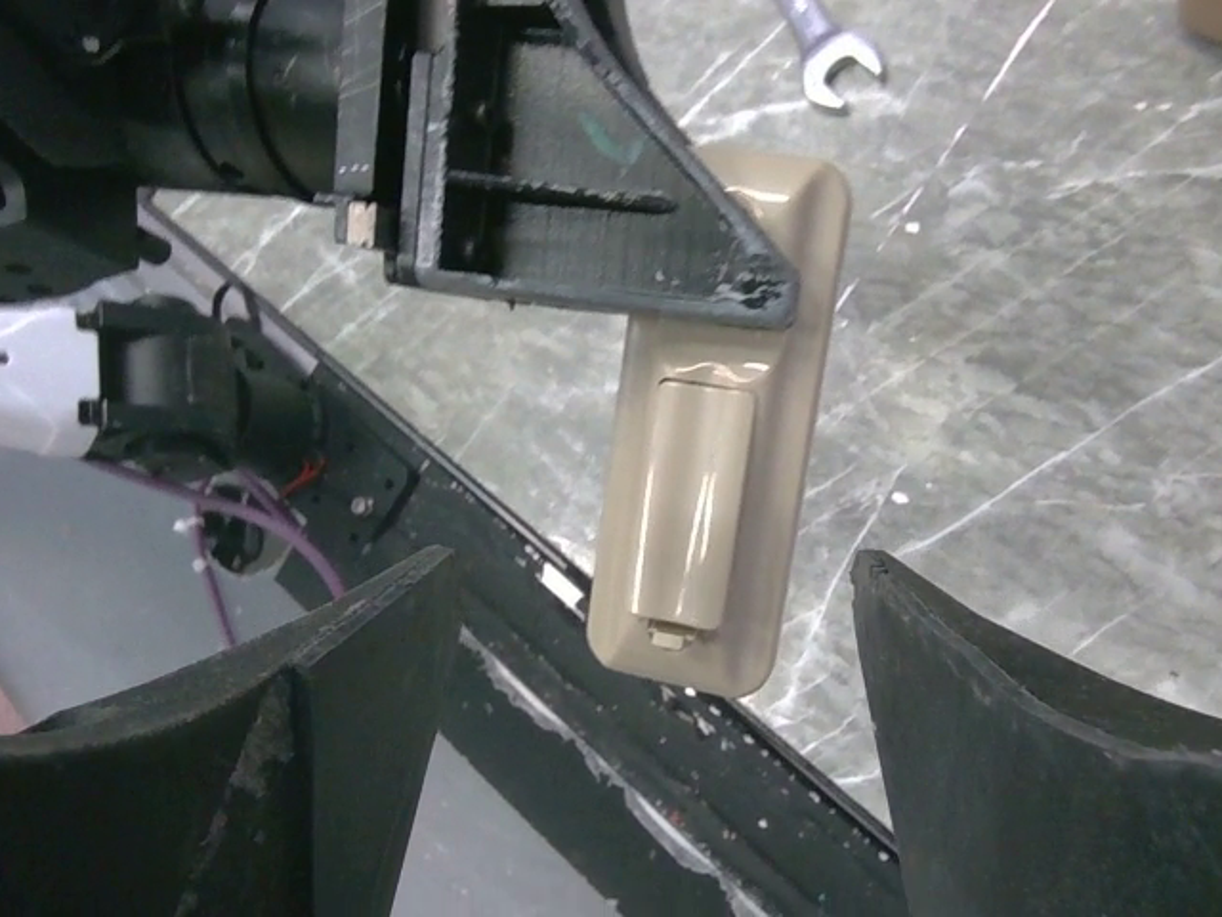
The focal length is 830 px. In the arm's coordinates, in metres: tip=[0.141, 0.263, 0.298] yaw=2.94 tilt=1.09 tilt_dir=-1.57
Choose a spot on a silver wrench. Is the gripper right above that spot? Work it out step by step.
Silver wrench: pixel (833, 48)
Spot straight below the gripper: (729, 569)
Gap right in the picture ≈ -0.010 m, after correcting for the viewing angle (in raw pixels, the point is right of the landing spot)
Gap up in the picture ≈ 0.296 m
Picture right, in the arm's axes = (cos(yaw), sin(yaw)) = (cos(2.94), sin(2.94)) = (-0.980, 0.200)
Picture up, in the arm's axes = (-sin(yaw), cos(yaw)) = (-0.200, -0.980)
Move = gap right × picture right + gap up × picture up = -0.010 × (-0.980, 0.200) + 0.296 × (-0.200, -0.980) = (-0.049, -0.292) m
New position = tip + move = (0.141, 0.263) + (-0.049, -0.292) = (0.092, -0.029) m
Length of the move = √((-0.049)² + (-0.292)²) = 0.296 m
Lined up (within 0.02 m)? 0.296 ≥ 0.02, so no
